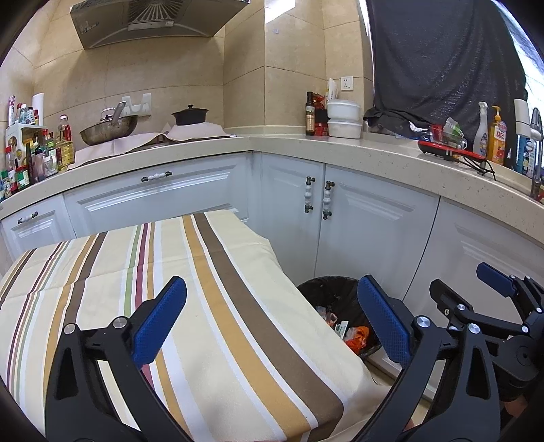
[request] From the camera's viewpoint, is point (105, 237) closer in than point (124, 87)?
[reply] yes
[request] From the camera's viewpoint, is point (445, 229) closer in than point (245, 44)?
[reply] yes
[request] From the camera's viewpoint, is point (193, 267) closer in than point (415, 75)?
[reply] yes
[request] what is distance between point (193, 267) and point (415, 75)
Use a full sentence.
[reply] In the real scene, point (193, 267) and point (415, 75) are separated by 121.6 centimetres, point to point.
